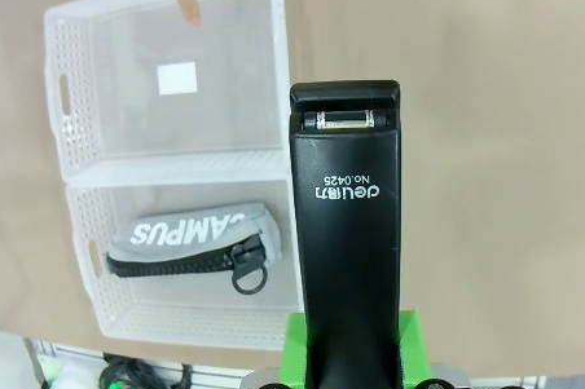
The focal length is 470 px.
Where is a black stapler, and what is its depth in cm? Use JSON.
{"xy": [346, 239], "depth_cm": 11.1}
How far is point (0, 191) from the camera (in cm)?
58.6
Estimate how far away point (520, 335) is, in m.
0.58
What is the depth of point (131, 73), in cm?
51.6
